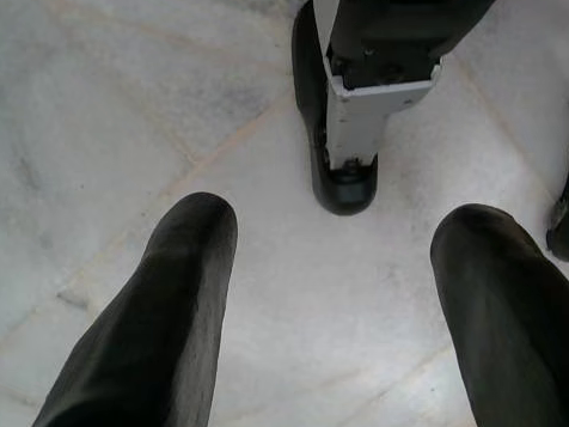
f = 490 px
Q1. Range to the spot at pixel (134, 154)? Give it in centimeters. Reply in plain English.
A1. The distance from the camera to the spot at pixel (134, 154) is 47.3 centimetres.

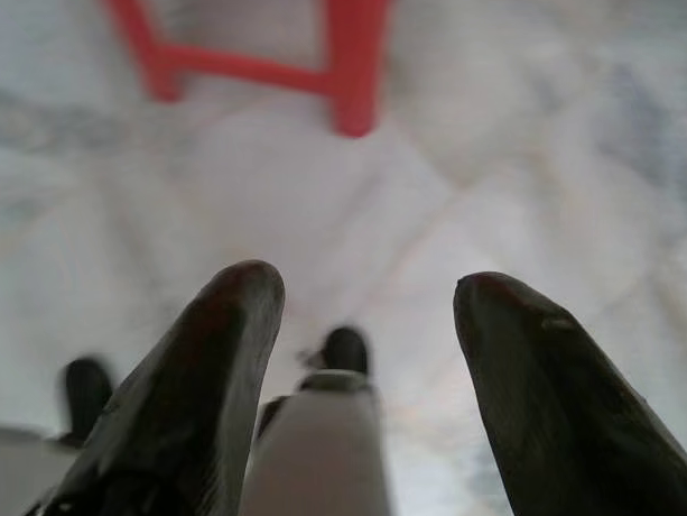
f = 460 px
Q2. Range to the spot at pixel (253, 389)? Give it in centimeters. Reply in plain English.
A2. The distance from the camera to the spot at pixel (253, 389) is 7.8 centimetres.

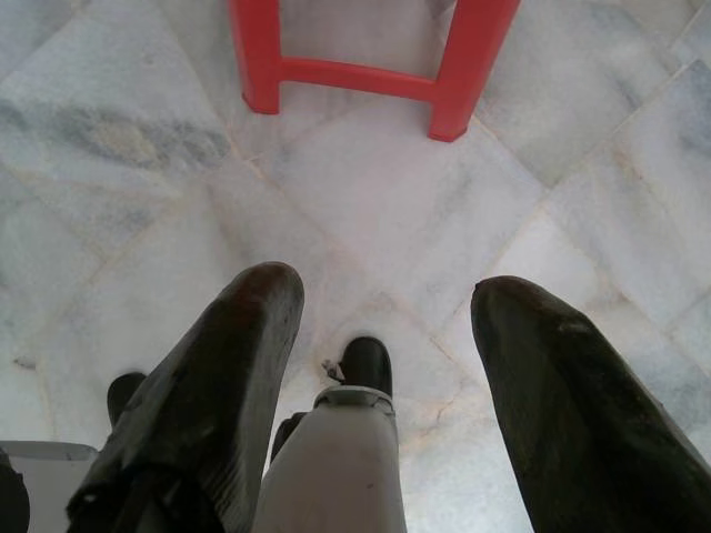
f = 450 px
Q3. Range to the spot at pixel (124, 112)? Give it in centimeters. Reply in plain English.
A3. The distance from the camera to the spot at pixel (124, 112) is 66.7 centimetres.

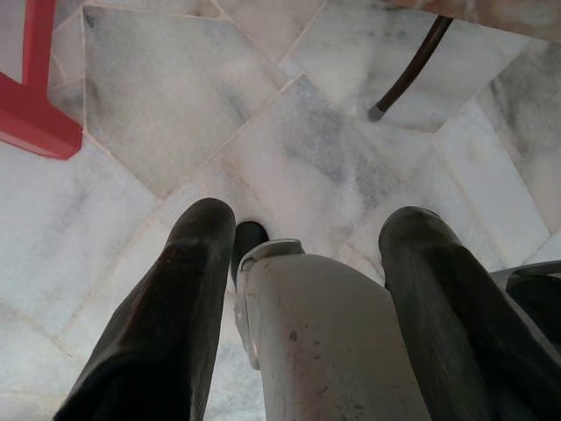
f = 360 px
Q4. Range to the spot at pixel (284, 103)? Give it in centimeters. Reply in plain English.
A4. The distance from the camera to the spot at pixel (284, 103) is 62.6 centimetres.

